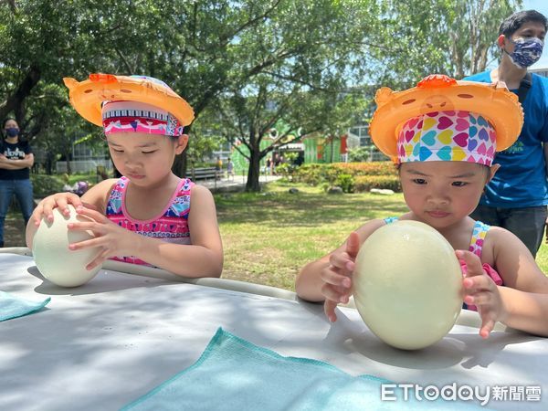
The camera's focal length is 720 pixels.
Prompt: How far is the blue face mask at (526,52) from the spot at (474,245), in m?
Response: 1.16

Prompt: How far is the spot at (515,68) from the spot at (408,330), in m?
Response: 1.63

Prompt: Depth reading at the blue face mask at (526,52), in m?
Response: 2.72

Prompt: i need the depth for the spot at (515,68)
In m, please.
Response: 2.77

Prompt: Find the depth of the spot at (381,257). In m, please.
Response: 1.51

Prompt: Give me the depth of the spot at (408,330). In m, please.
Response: 1.50

